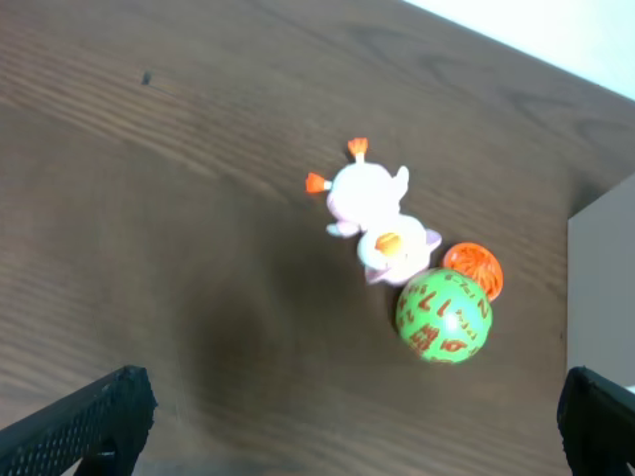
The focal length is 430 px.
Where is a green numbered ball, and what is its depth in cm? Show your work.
Position in the image: (443, 311)
Edge pixels: (396, 315), (491, 315)
Apparent size = 491 - 396 = 95 px
True size: about 6.3 cm
Distance from the camera = focal length * true size / apparent size = 430 * 6.3 / 95 = 28.5 cm
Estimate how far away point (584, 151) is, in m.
0.496
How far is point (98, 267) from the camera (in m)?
0.285
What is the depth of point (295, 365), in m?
0.292
